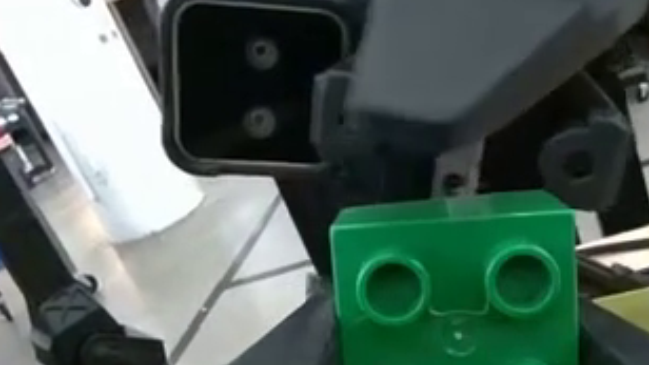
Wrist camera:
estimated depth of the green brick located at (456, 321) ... 0.1 m
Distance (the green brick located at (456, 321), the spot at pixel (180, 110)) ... 0.1 m
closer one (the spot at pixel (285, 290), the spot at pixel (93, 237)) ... The spot at pixel (285, 290)
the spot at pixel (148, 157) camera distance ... 4.5 m
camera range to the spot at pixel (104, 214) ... 4.5 m
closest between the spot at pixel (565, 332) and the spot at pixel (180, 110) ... The spot at pixel (565, 332)
